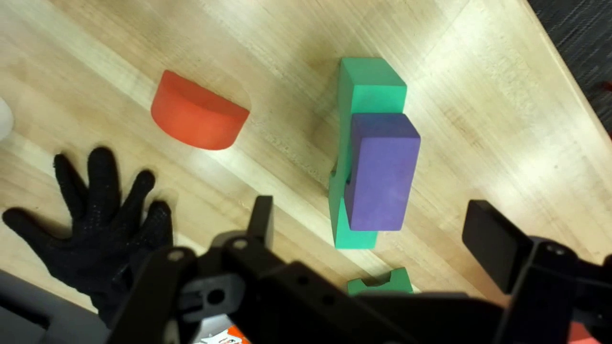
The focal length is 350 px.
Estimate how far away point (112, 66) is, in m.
0.301
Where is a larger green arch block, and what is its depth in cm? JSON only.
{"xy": [370, 84], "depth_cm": 23.7}
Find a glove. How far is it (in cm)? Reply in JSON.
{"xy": [94, 261], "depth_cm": 37.9}
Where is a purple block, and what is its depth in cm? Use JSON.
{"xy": [385, 139], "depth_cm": 21.3}
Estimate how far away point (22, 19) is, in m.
0.281
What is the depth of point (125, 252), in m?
0.369
